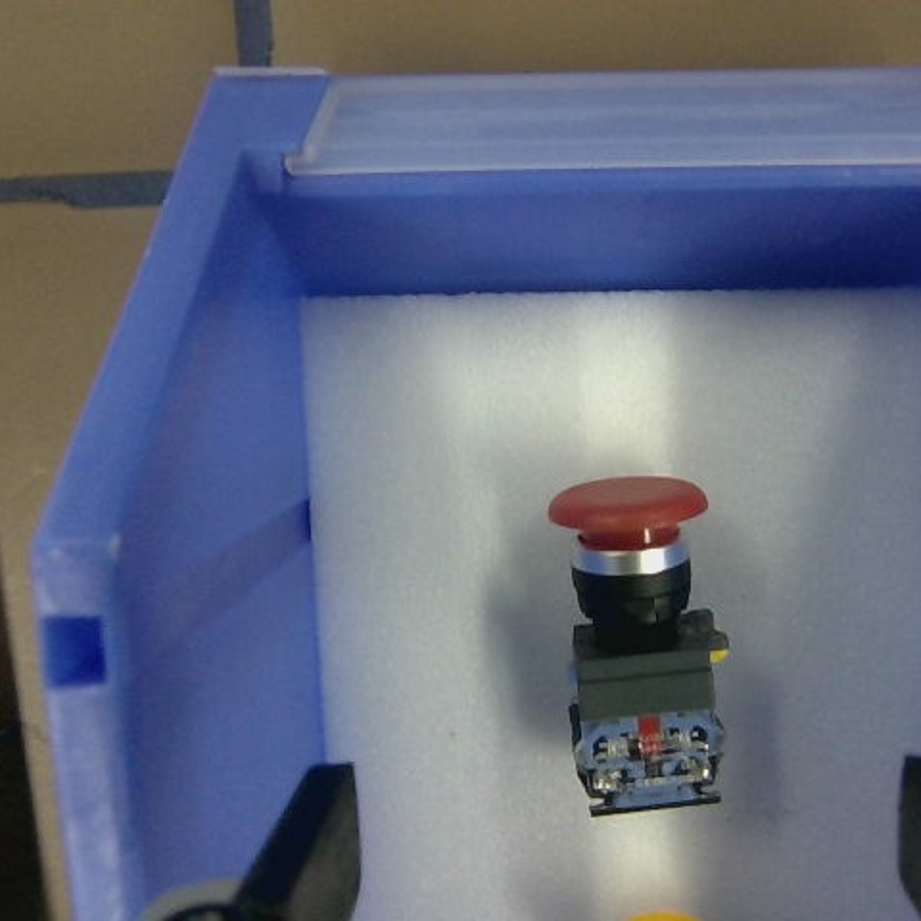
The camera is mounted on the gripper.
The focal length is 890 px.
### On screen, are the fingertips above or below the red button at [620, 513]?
Below

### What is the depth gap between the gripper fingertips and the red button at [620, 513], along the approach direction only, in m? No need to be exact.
About 0.05 m

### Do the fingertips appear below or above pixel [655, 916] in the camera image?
Above

